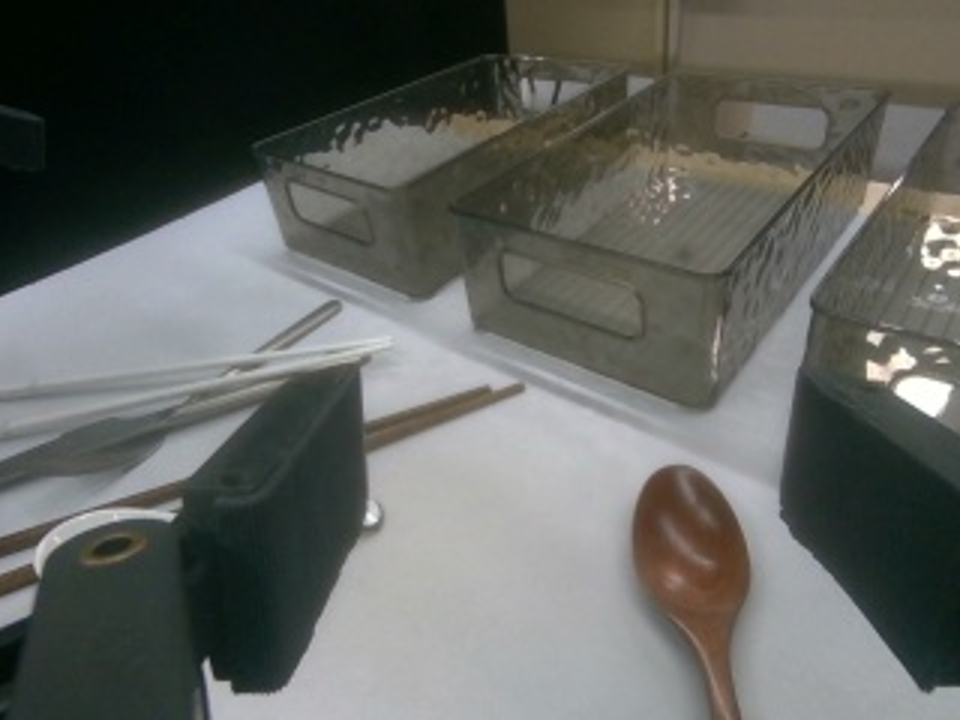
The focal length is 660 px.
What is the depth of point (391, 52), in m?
0.85
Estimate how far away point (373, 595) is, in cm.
25.4
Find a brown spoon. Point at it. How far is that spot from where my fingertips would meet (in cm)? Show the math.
Where the fingertips would meet: at (567, 398), depth ≈ 11.2 cm
Brown spoon: at (685, 532), depth ≈ 23.9 cm
Forward = object depth - fingertip depth = 23.9 - 11.2 = 12.7 cm
Right of the fingertips ≈ 5.4 cm
Down from the fingertips ≈ 5.7 cm
Total distance = √(forward² + right² + down²) = √(12.7² + 5.4² + 5.7²) = 14.9 cm
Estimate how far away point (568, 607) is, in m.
0.24
